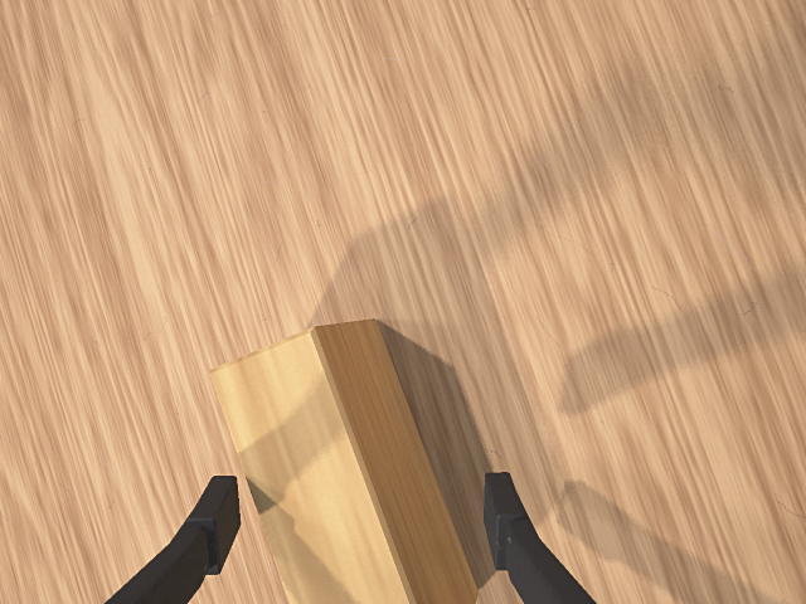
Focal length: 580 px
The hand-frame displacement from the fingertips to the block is 0 centimetres to the left, 1 centimetre up and 0 centimetres back.
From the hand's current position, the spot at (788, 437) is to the right.
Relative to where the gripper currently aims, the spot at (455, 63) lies 3 centimetres to the right and 12 centimetres up.
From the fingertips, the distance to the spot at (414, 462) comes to 3 centimetres.
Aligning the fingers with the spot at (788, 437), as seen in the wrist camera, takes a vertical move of 1 centimetre up.
